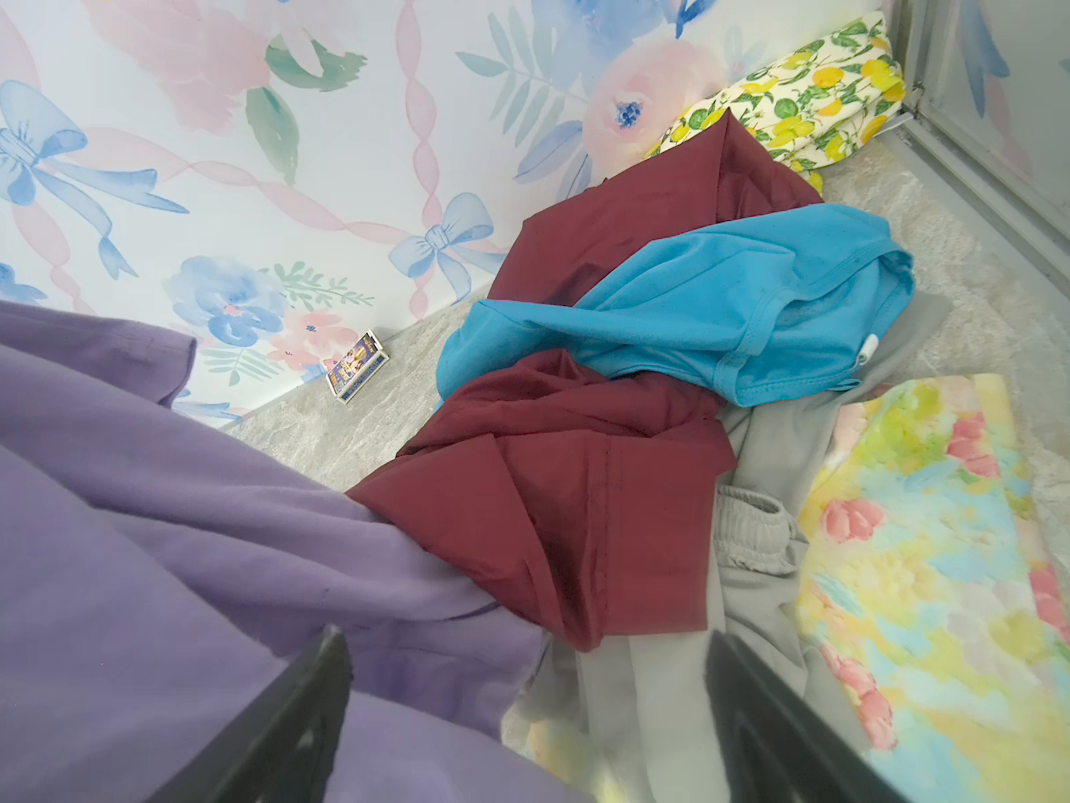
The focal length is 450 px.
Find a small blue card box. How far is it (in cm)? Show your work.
Pixel: (358, 366)
Opposite edges: (333, 392), (380, 342)
Size in the image = √((380 - 333)² + (392 - 342)²) = 69 px
Physical size ≈ 9.2 cm
Distance from the camera = focal length · physical size / size in the image = 450 · 9.2 / 69 = 60.0 cm
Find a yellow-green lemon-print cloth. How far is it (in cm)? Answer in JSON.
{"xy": [816, 98], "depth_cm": 39.7}
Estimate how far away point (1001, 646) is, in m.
0.236
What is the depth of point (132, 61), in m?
0.401
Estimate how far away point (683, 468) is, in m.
0.258
